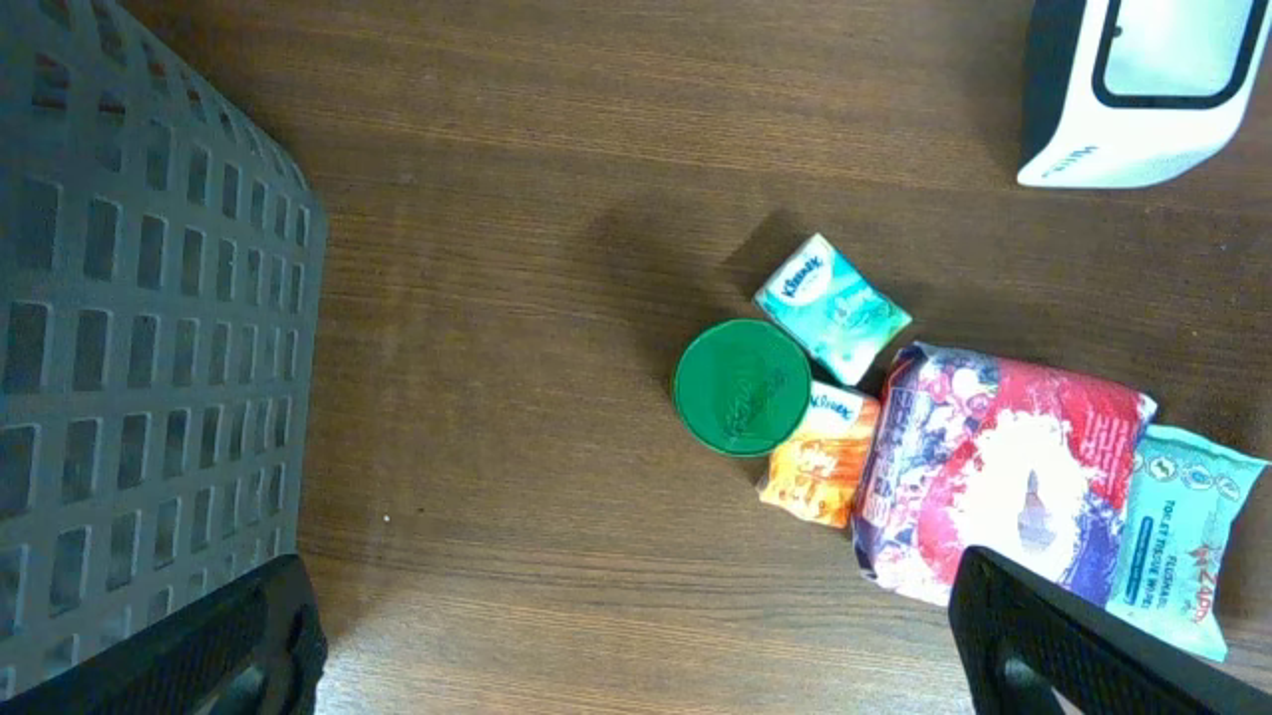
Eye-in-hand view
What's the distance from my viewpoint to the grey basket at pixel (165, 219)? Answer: 25.0 centimeters
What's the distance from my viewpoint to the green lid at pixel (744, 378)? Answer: 31.0 centimeters
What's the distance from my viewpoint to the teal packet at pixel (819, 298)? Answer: 36.0 centimeters
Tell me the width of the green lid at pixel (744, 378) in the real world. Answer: 6.4 centimeters
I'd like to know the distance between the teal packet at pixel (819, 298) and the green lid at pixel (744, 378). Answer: 8.3 centimeters
